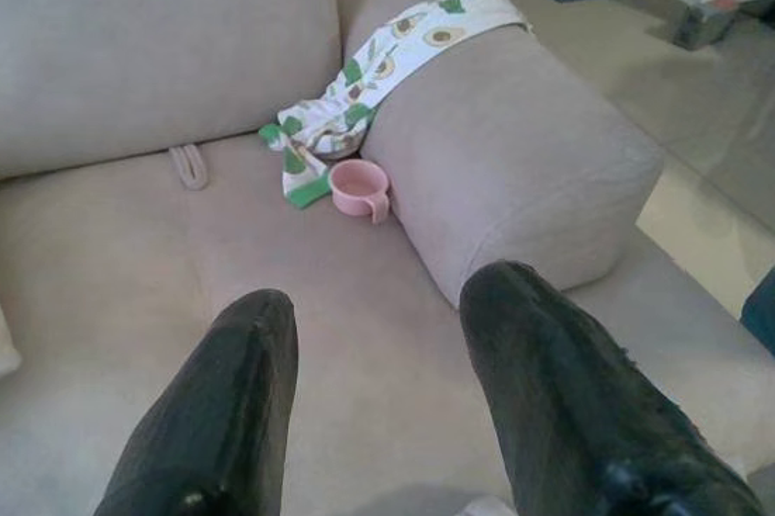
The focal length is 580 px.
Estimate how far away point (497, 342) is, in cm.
9.0
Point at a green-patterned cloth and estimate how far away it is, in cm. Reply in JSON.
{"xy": [322, 128], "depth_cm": 81.8}
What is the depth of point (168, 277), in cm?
67.5
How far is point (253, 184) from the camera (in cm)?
79.1
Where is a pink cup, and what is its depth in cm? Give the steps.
Position in the image: (360, 184)
Endpoints: (332, 191), (387, 191)
Size in pixels = 387 - 332 = 55 px
Physical size ≈ 7.0 cm
Depth = focal length * physical size / size in pixels = 580 * 7.0 / 55 = 73.8 cm
